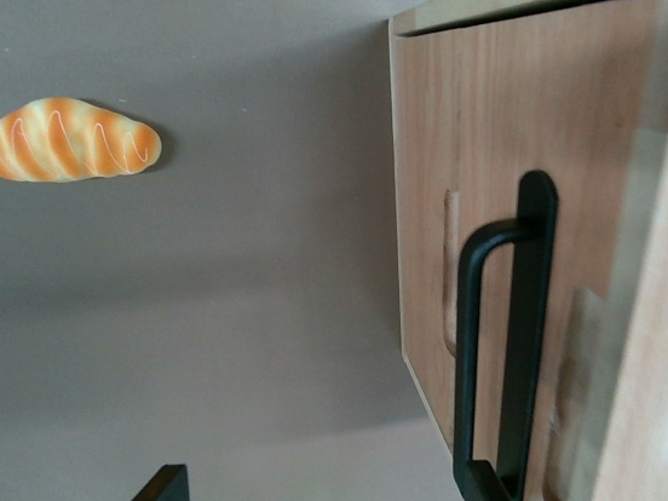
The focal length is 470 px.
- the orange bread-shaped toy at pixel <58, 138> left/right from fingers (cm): left: 21.5
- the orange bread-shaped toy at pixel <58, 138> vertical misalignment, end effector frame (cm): up: 13.9
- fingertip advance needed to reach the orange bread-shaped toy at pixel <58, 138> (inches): 8.5
